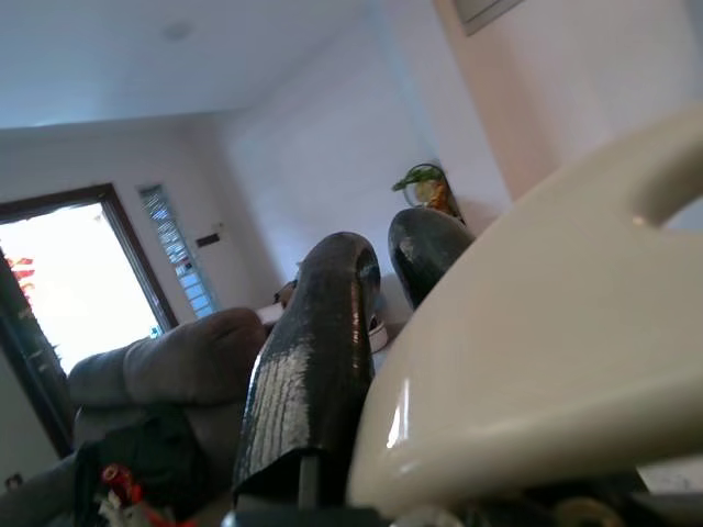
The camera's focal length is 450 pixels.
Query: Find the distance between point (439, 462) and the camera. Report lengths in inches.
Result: around 2.5 in
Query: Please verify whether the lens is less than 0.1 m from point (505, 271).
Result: yes
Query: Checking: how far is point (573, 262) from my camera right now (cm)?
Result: around 6.8 cm
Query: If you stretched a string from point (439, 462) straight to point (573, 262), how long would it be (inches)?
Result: around 1.4 in
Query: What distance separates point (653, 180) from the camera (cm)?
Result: around 7.7 cm
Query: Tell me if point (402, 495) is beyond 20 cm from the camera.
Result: no
